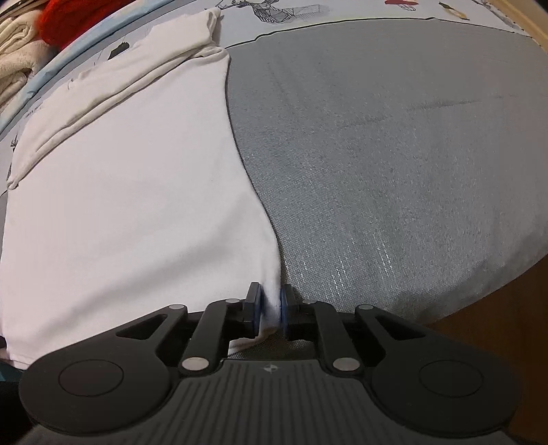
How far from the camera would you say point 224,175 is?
0.20 metres

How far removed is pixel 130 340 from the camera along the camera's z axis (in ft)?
0.20

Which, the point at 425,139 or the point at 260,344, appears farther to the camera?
the point at 425,139

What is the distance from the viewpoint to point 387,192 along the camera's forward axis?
17.8 centimetres

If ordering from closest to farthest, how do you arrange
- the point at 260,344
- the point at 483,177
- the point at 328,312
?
the point at 328,312 → the point at 260,344 → the point at 483,177

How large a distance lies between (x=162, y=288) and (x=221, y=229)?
2.38 inches

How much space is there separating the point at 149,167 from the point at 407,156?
23.0 cm

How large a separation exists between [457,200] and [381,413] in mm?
189

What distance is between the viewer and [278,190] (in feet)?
0.64

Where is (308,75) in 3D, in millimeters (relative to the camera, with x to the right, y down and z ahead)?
(38, -164, 234)

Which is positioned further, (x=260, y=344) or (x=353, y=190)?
(x=353, y=190)

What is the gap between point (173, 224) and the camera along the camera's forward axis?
0.20 m

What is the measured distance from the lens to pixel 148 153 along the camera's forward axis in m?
0.23

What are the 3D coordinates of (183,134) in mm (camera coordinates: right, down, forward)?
(-86, -93, 225)

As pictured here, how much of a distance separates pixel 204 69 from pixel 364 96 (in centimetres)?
19.1

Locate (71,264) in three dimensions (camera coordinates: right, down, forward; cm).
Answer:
(-20.8, 3.5, 20.4)

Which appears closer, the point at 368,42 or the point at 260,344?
the point at 260,344

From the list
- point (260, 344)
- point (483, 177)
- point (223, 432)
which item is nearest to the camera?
point (223, 432)

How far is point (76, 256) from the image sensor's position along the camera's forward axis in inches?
8.09

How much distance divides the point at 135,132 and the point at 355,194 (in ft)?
0.77

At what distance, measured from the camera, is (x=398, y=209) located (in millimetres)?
173

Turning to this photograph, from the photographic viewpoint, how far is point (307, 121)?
0.21 m

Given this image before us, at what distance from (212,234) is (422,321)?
0.16 metres
